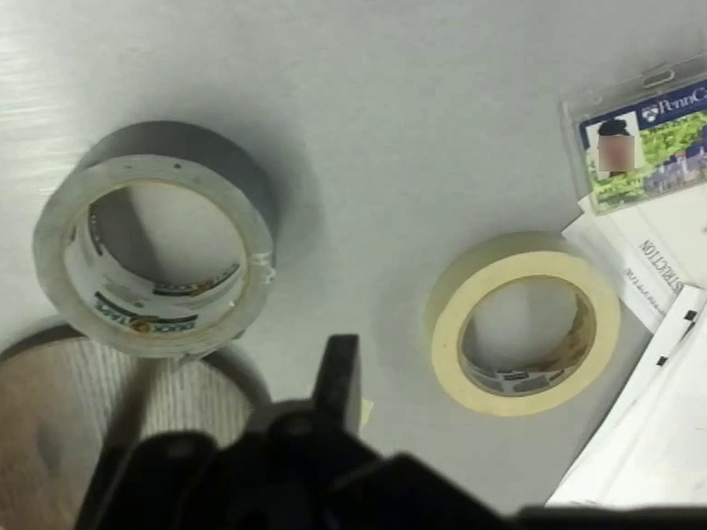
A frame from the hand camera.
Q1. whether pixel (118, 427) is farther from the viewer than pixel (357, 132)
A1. yes

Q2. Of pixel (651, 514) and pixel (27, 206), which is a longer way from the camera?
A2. Pixel (27, 206).

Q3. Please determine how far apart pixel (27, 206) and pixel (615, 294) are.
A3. It comes to 12.8 inches.

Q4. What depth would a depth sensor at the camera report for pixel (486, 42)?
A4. It's roughly 12.6 inches from the lens.

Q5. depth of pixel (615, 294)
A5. It's about 15.6 inches away.

